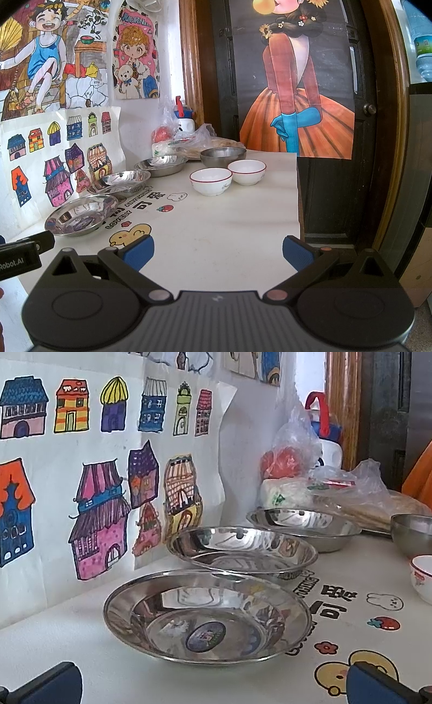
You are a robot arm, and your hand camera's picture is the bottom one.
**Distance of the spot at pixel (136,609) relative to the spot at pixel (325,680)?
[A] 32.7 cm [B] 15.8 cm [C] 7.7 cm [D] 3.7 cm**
[B]

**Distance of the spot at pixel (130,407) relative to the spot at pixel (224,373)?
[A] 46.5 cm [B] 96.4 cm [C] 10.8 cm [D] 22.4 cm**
[D]

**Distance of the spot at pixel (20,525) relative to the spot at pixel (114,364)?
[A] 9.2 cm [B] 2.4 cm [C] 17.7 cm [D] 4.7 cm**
[C]

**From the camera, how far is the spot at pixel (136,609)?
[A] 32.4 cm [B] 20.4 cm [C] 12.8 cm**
[A]

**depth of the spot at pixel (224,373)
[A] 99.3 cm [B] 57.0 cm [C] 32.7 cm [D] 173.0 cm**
[B]

